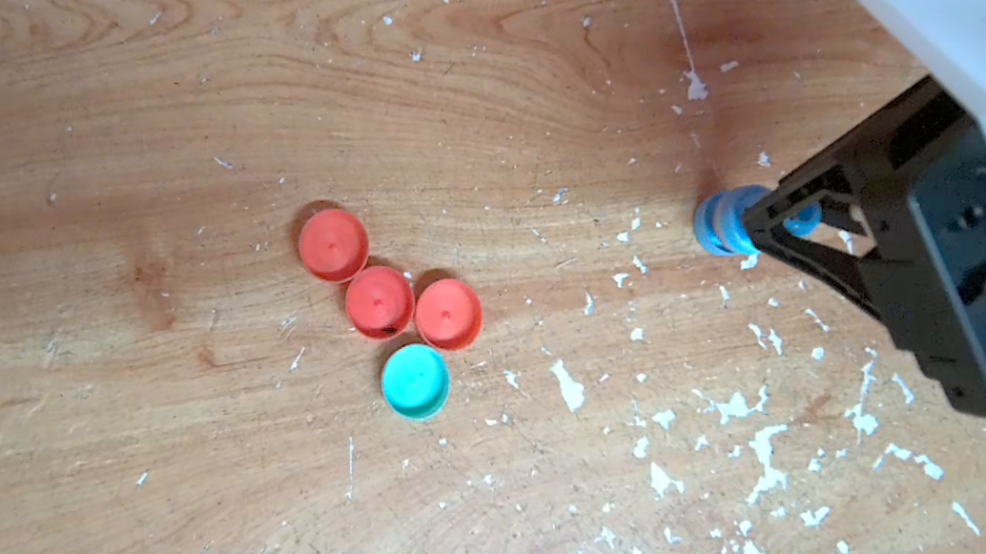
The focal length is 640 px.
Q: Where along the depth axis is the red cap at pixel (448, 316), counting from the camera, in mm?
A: 252
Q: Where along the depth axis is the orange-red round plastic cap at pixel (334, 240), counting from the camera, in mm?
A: 247
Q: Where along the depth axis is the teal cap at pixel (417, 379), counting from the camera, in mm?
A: 246
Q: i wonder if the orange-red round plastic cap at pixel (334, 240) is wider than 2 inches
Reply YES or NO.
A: NO
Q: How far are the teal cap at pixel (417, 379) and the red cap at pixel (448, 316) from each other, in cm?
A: 2.7
